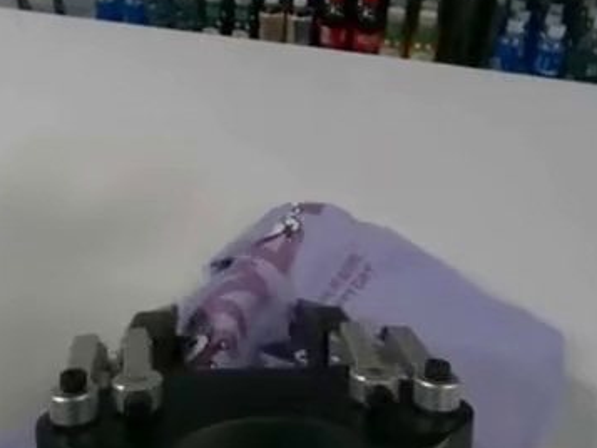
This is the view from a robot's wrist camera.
The z-distance from the camera to the spot at [581, 5] is 128 centimetres.
The z-distance from the camera to the spot at [77, 66] is 49 centimetres.
The z-distance from the camera to the spot at [239, 19] is 133 centimetres.
The z-distance from the camera to the spot at [572, 393] is 26 centimetres.
The z-distance from the camera to the spot at [163, 69] is 49 centimetres.
The z-distance from the camera to the spot at [141, 86] is 46 centimetres.
From the viewpoint of this photo, the spot at [480, 285] is 30 centimetres away.
